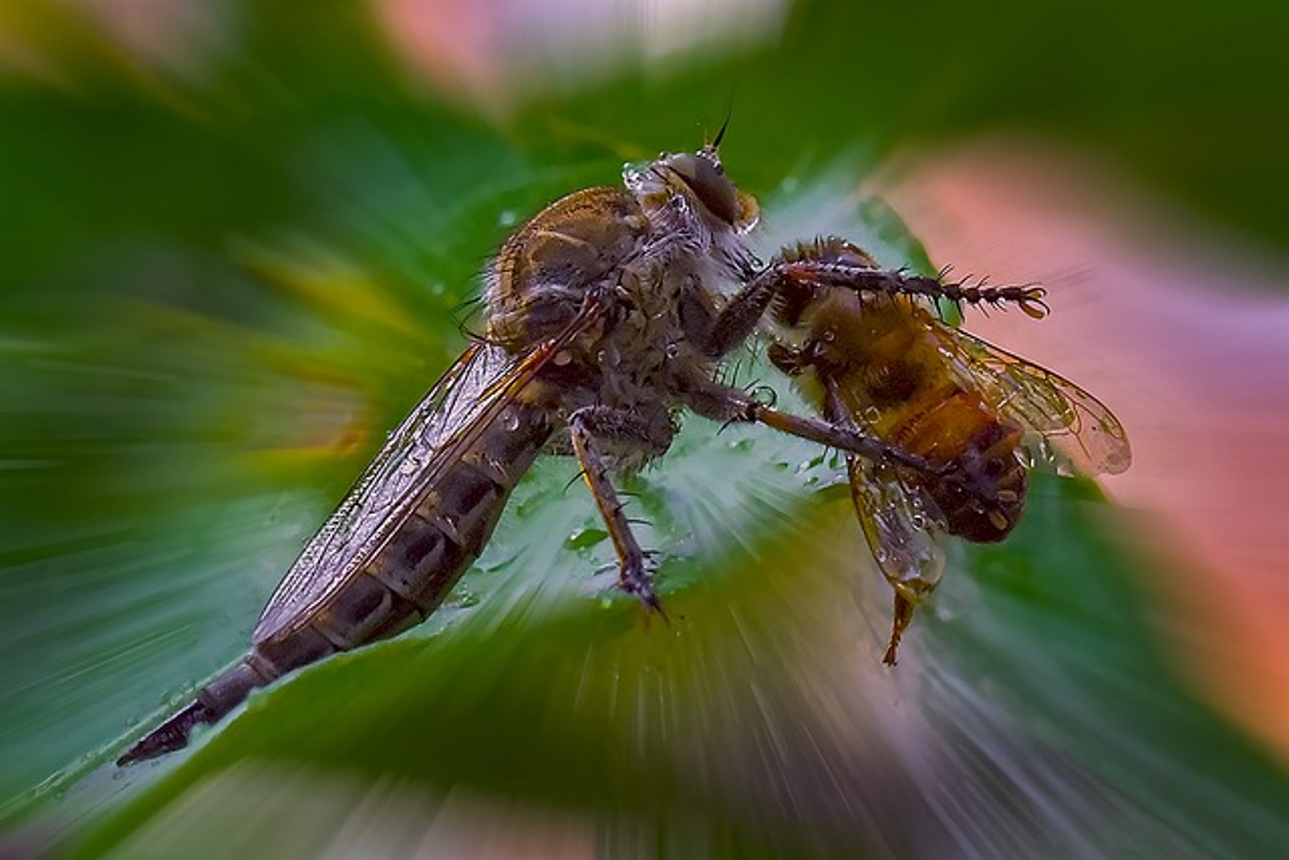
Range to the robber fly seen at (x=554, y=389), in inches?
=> 3 inches
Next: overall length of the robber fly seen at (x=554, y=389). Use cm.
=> 3 centimetres
